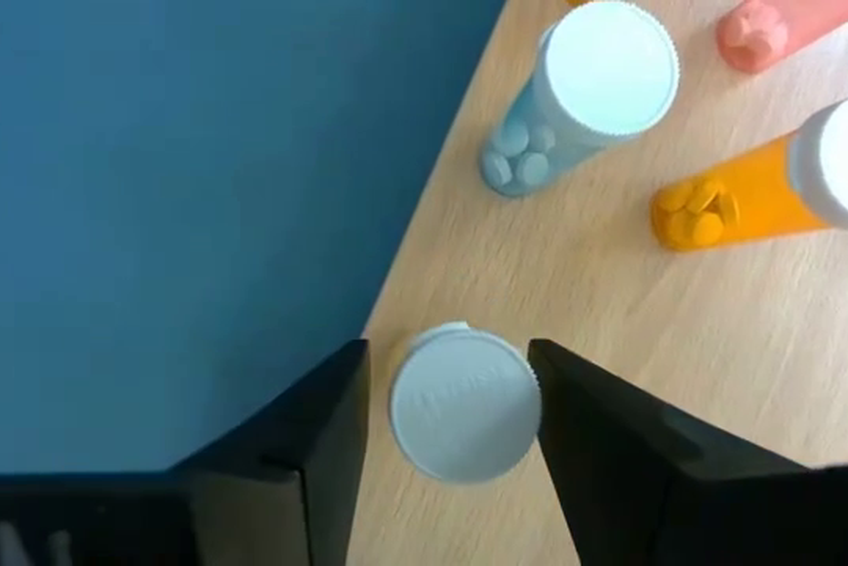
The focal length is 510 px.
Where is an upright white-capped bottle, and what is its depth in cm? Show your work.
Pixel: (464, 404)
Endpoints: (432, 476), (497, 337)
Size in the image = √((497 − 432)² + (476 − 337)²) = 153 px
Actual size ≈ 2.6 cm
Depth = focal length × actual size ÷ size in the image = 510 × 2.6 ÷ 153 = 8.7 cm
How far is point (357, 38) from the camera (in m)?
0.195
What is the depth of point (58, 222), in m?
0.178
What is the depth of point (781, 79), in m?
0.165
